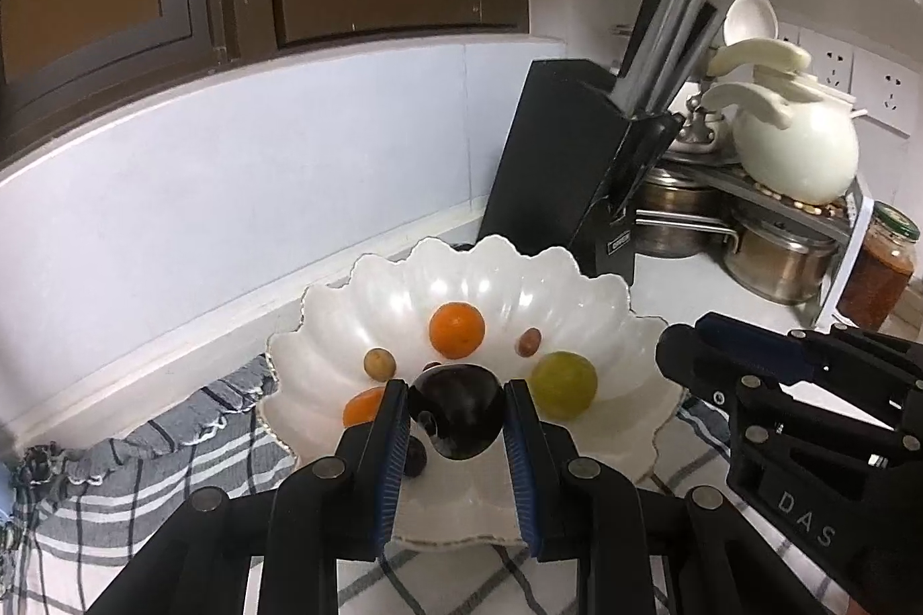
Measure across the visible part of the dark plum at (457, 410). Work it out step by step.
Real size ≈ 2.8 cm
Endpoints: (456, 364), (459, 460)
Size in pixels = √((459 − 456)² + (460 − 364)²) = 96 px
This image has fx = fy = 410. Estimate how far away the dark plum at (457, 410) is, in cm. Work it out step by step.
Depth = focal length × real size / size in pixels = 410 × 2.8 / 96 = 12.0 cm
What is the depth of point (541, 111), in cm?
32.8
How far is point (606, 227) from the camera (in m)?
0.355
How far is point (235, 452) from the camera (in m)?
0.274
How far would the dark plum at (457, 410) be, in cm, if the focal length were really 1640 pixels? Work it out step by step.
Depth = focal length × real size / size in pixels = 1640 × 2.8 / 96 = 47.8 cm
